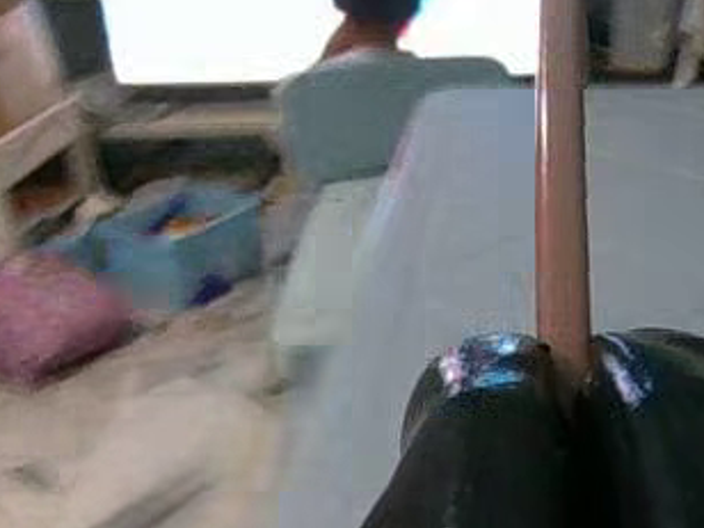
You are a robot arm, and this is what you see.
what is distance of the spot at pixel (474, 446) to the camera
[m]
0.070m

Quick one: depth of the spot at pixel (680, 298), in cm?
39.2cm

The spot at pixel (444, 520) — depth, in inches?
2.5in

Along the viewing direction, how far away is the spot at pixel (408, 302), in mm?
410mm

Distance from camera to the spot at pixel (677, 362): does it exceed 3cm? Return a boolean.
true

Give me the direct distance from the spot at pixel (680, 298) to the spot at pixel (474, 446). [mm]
349mm

